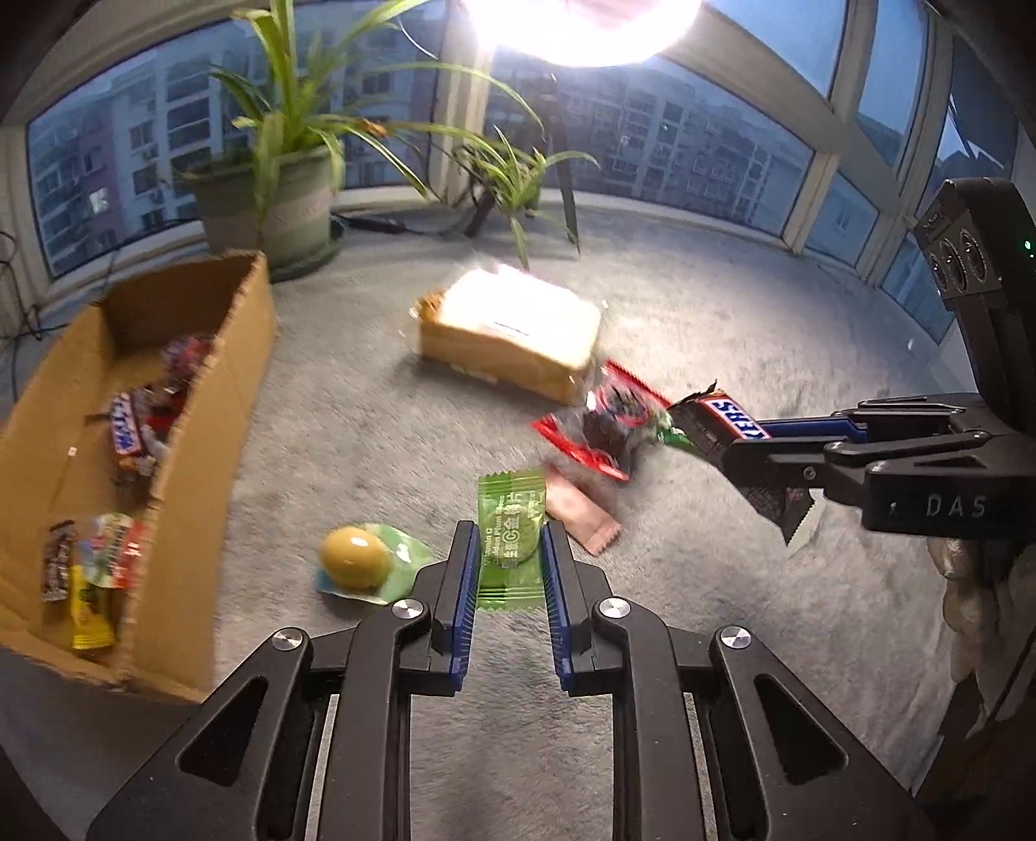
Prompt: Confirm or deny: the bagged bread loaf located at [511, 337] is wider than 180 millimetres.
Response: No.

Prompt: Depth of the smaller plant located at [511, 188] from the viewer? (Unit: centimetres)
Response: 32.7 centimetres.

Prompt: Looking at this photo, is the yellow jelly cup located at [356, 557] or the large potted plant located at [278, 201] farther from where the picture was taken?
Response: The large potted plant.

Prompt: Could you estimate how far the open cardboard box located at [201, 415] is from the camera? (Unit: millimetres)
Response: 129 millimetres.

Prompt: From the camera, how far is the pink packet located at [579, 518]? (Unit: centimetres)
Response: 18.9 centimetres.

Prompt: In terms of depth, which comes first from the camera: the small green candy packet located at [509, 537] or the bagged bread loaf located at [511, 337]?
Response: The small green candy packet.

